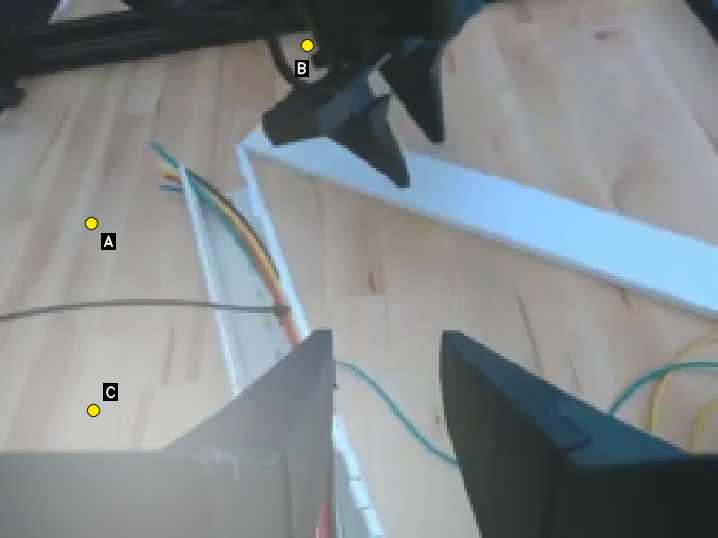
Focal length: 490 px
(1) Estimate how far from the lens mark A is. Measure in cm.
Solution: 41.8 centimetres
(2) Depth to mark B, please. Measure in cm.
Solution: 51.8 centimetres
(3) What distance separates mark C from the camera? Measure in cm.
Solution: 32.5 centimetres
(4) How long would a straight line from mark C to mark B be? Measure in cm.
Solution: 40.7 centimetres
